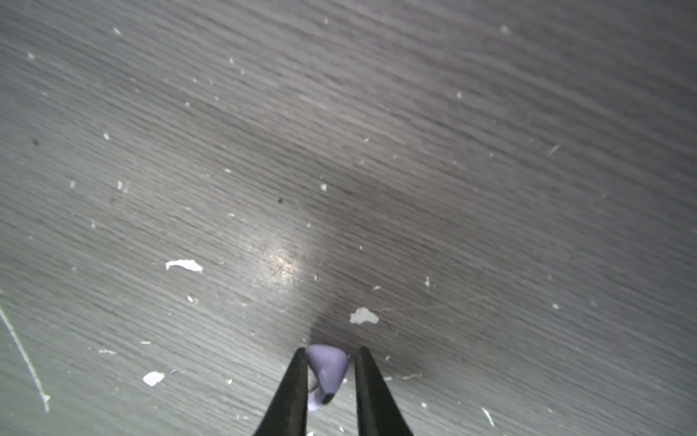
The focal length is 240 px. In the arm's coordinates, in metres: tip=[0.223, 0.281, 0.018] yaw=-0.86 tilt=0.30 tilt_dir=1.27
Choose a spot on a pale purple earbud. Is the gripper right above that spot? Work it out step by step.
Pale purple earbud: pixel (327, 368)
Spot straight below the gripper: (330, 360)
Offset right in the image ≈ -0.001 m
Offset up in the image ≈ -0.002 m
Image right, in the arm's axes = (cos(yaw), sin(yaw)) = (cos(-0.86), sin(-0.86)) = (0.652, -0.758)
Image up, in the arm's axes = (-sin(yaw), cos(yaw)) = (0.758, 0.652)
Move = offset right × image right + offset up × image up = -0.001 × (0.652, -0.758) + (-0.002) × (0.758, 0.652) = (-0.002, -0.001) m
New position = tip + move = (0.223, 0.281) + (-0.002, -0.001) = (0.221, 0.280) m
Distance to move = √((-0.002)² + (-0.001)²) = 0.002 m
Lined up (within 0.02 m)? 0.002 < 0.02, so yes
